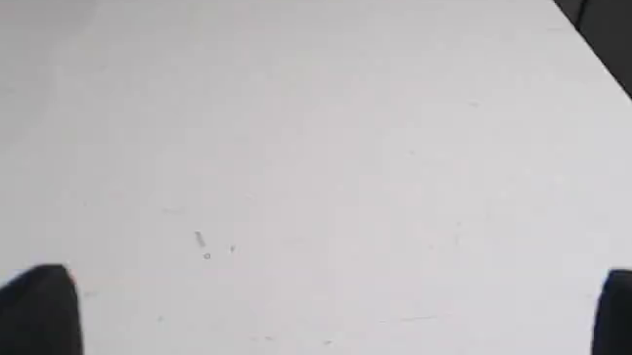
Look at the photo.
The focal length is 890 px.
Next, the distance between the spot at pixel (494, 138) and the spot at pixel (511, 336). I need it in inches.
5.7 in

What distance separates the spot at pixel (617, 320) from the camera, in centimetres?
11.1 cm

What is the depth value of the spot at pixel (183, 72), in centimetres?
53.6 cm

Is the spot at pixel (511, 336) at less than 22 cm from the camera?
no

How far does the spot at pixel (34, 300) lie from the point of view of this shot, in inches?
4.2 in

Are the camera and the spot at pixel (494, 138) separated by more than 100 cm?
no

